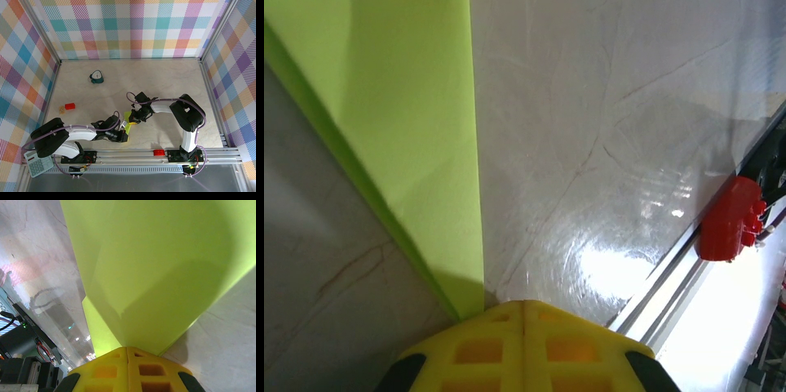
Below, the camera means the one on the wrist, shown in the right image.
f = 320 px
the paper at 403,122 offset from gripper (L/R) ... 2 cm left
